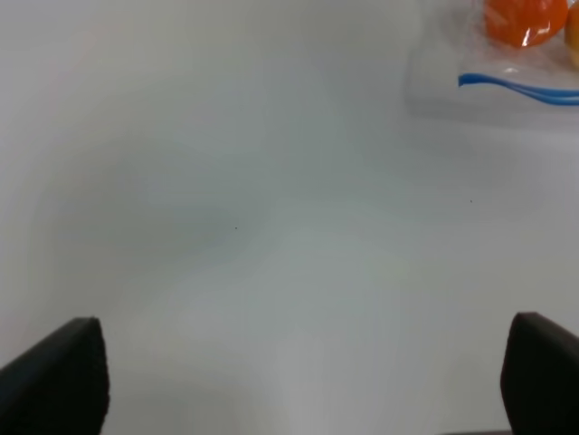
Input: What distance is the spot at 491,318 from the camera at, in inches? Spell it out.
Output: Seventeen inches.
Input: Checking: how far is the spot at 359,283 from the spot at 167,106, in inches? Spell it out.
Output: Ten inches.
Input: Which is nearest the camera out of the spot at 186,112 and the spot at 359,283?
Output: The spot at 359,283.
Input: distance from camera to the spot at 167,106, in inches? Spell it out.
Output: Twenty inches.
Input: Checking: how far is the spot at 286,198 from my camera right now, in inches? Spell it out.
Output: Nineteen inches.
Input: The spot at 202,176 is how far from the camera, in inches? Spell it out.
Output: Nineteen inches.
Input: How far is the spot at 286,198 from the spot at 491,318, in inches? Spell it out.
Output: Seven inches.
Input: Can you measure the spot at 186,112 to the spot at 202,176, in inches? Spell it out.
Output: Three inches.
